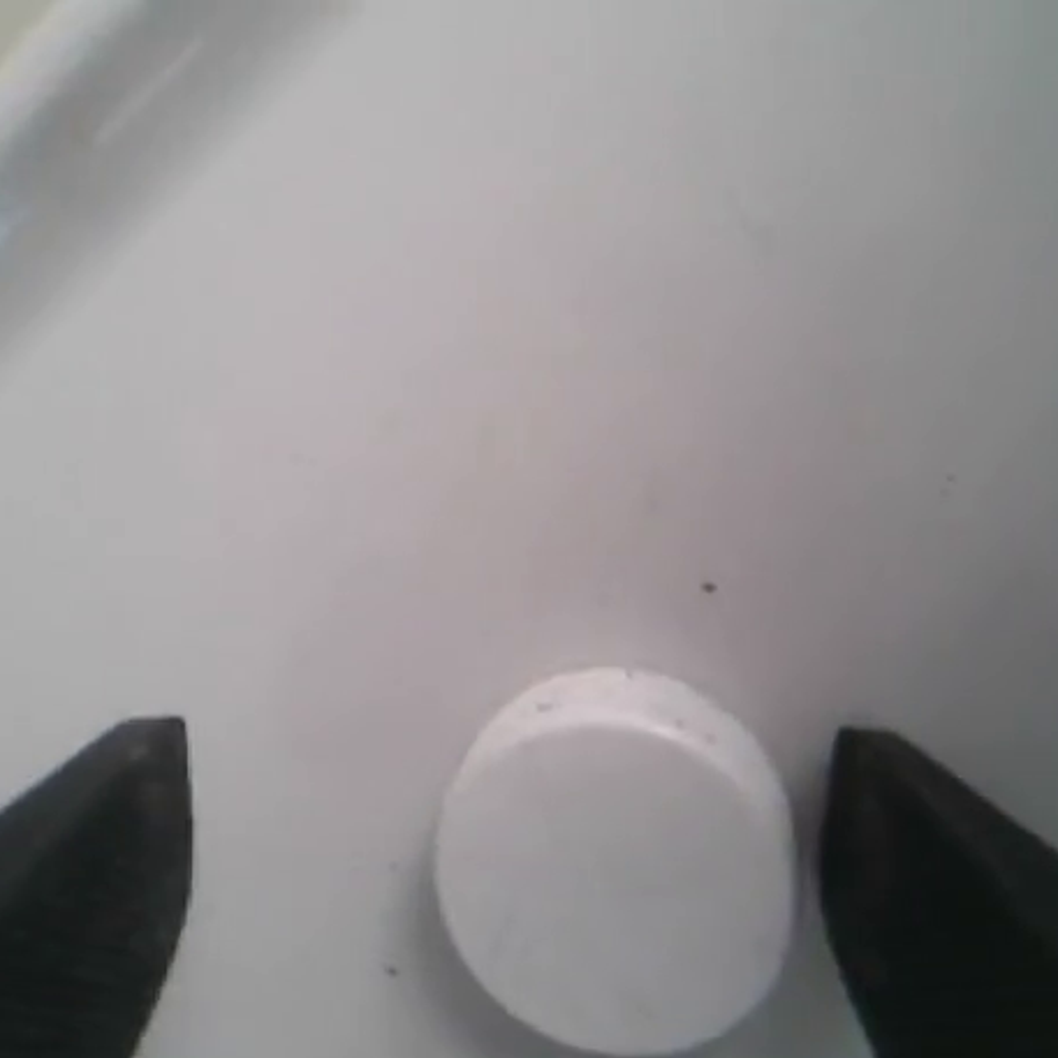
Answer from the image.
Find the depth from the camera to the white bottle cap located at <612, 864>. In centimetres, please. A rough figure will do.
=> Around 13 cm.
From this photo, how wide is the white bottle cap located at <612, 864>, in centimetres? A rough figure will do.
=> 4 cm or so.
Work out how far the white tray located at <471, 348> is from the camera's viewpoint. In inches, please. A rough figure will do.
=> Close to 5 in.
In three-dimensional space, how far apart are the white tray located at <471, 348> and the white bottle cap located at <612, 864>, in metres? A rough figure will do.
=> About 0.06 m apart.
